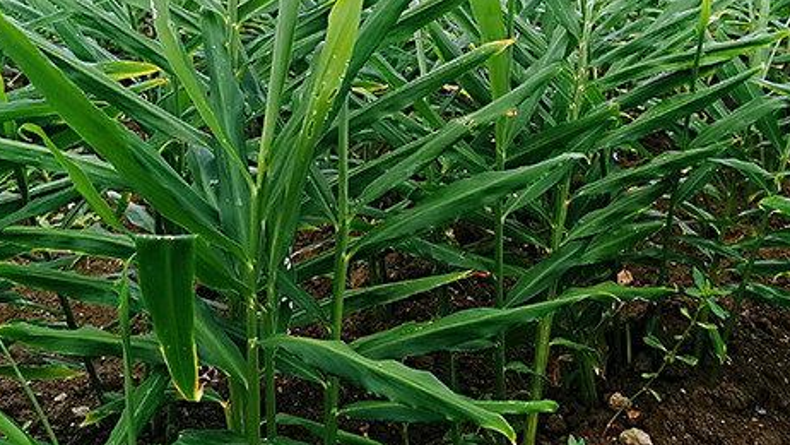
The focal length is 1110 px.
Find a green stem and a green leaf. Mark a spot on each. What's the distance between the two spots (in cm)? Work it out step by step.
Green stem: at (542, 356), depth ≈ 116.3 cm
Green leaf: at (392, 382), depth ≈ 81.5 cm
Difference across the image ≈ 12.0 cm
Depth difference = 116.3 - 81.5 = 34.8 cm
Total distance = √(difference across the image² + depth difference²) = √(12.0² + 34.8²) = 36.8 cm
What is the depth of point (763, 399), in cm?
141.5
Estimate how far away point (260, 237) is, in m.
0.83
